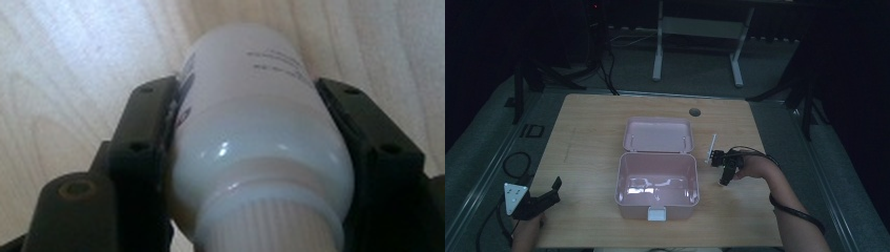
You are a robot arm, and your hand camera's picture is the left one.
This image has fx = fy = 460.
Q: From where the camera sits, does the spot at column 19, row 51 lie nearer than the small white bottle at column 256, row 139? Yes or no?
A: no
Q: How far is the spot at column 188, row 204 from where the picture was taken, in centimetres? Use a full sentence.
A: From where the picture was taken, the spot at column 188, row 204 is about 8 cm away.
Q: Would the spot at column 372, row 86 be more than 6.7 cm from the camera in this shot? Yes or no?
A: yes
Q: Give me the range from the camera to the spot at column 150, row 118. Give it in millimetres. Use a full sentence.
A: In this image, the depth of the spot at column 150, row 118 is roughly 87 mm.
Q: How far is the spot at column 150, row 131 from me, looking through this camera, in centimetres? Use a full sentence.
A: The depth of the spot at column 150, row 131 is 8 cm.
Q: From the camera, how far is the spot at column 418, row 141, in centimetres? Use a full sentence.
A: The spot at column 418, row 141 sits 15 cm from the camera.
